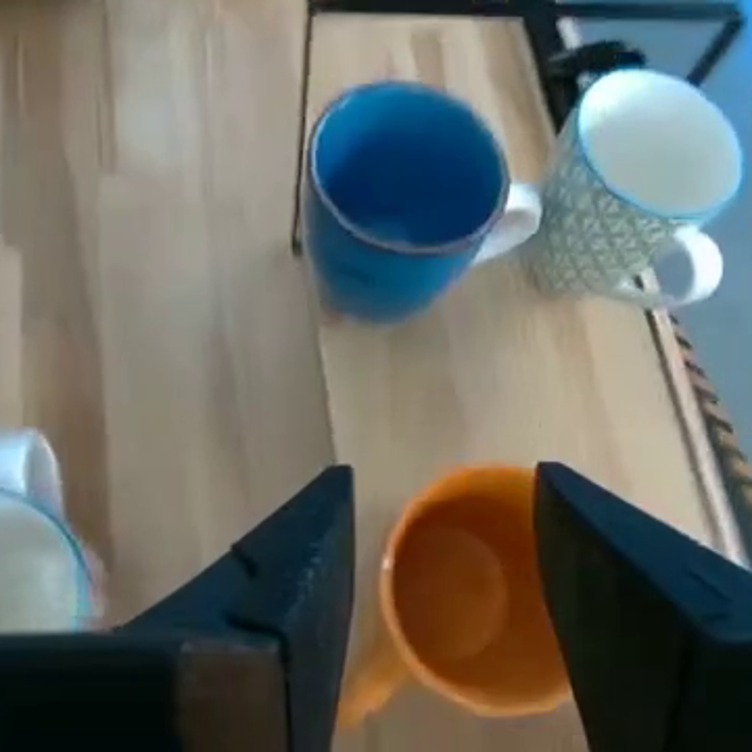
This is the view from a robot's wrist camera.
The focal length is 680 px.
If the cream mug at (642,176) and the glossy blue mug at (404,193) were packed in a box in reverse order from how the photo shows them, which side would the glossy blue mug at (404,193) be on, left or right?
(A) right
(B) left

A

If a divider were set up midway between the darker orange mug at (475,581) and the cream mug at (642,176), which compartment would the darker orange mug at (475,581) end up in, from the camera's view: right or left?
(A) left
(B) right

A

